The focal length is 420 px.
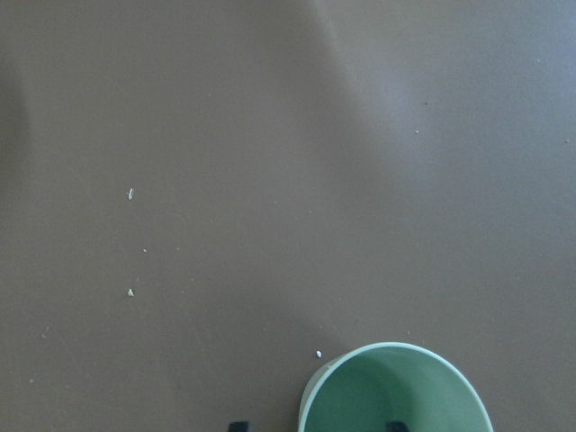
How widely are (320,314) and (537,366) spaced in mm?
134

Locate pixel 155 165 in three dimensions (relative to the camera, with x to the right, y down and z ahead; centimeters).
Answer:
(-8.4, -3.4, 26.4)

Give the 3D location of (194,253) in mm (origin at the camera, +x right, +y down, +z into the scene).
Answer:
(-56, 21, 251)

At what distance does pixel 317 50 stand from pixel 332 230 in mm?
131

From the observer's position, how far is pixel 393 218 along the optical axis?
0.27 metres

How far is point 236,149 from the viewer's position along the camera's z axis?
0.27 metres

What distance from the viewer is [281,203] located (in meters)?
0.26

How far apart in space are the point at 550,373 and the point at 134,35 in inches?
13.52

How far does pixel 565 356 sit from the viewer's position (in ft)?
0.83

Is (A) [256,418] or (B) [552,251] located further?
(B) [552,251]

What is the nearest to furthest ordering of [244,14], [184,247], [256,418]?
[256,418] < [184,247] < [244,14]

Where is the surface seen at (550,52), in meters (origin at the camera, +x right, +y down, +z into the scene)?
(0.197, -0.125, 0.313)

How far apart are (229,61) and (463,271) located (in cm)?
20.7

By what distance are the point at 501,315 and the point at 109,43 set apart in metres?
0.31

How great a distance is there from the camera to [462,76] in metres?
0.30

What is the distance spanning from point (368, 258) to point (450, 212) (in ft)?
0.21

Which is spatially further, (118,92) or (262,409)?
(118,92)

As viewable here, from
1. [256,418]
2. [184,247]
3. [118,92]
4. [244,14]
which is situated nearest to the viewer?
[256,418]

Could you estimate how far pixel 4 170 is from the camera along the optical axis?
0.26 meters

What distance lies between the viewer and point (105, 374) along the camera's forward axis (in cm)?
22.9

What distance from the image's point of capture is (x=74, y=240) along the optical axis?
0.25 m

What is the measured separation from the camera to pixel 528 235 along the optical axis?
272mm

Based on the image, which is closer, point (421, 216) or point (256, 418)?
point (256, 418)
